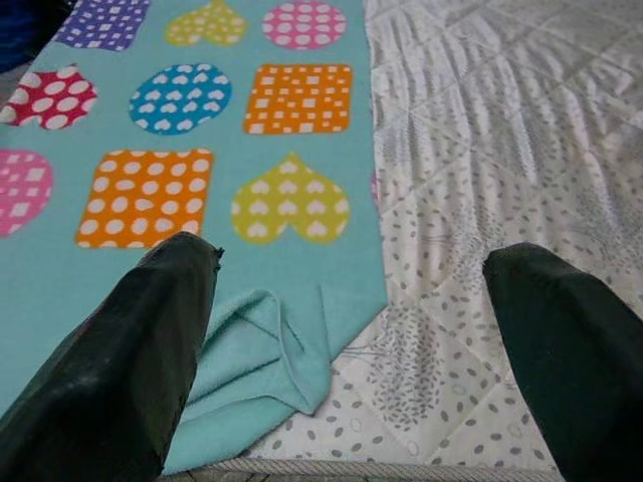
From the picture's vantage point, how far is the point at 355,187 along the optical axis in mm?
454

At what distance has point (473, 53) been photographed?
1.919 ft

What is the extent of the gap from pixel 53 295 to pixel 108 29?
0.448 meters

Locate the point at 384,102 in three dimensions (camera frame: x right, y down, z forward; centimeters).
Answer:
(8.1, -17.4, 53.2)

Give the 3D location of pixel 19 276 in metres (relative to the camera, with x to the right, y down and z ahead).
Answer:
(-0.296, 0.038, 0.402)

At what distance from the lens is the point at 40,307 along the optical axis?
383mm

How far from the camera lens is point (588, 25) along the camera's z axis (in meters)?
0.619

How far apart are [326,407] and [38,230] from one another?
1.144 feet

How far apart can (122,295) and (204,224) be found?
0.375 m

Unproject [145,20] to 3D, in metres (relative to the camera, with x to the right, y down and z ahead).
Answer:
(-0.276, -0.339, 0.639)

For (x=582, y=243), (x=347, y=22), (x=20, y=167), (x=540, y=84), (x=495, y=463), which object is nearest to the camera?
(x=495, y=463)

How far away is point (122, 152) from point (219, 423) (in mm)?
339

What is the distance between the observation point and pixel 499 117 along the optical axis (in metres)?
0.513

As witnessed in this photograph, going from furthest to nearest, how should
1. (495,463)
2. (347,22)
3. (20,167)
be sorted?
(347,22) → (20,167) → (495,463)

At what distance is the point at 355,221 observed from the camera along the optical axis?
42.8cm

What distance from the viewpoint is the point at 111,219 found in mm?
436

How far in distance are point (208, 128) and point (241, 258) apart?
19.7cm

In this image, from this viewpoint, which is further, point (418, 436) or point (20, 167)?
point (20, 167)

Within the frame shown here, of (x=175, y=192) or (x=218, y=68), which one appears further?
(x=218, y=68)

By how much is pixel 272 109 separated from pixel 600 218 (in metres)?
0.394

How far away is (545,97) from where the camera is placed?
532 mm

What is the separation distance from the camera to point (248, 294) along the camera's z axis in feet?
1.199

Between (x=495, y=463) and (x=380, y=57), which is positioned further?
(x=380, y=57)
